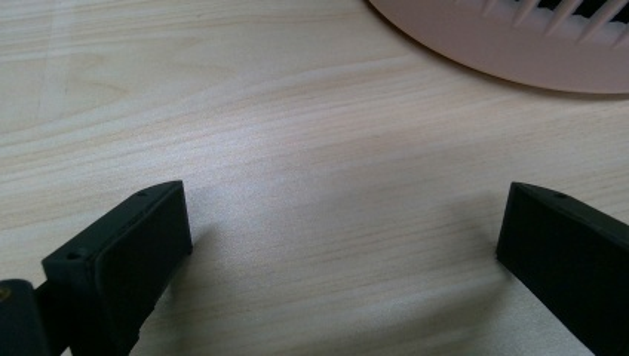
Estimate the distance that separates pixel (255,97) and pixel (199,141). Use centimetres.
3.4 centimetres.
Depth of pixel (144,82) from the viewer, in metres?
0.156 metres.
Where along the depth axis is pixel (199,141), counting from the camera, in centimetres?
14.4 centimetres.
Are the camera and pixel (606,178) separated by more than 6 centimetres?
Yes.
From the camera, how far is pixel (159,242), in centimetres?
7.9 centimetres.
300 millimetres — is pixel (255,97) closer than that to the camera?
Yes.
